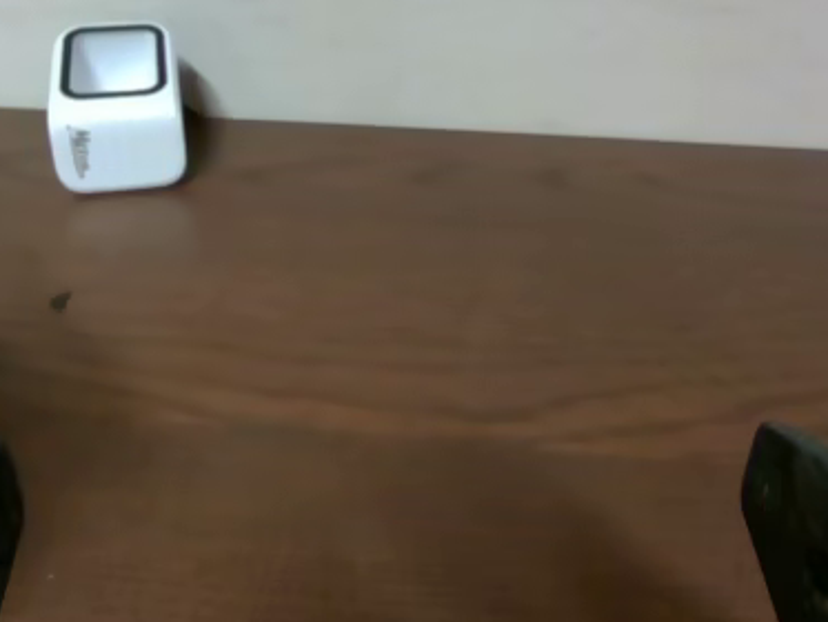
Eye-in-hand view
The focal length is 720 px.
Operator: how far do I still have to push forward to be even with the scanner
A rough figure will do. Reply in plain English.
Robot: Roughly 15 inches ahead of the tips.
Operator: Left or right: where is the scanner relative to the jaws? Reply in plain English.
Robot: For the scanner, it's left.
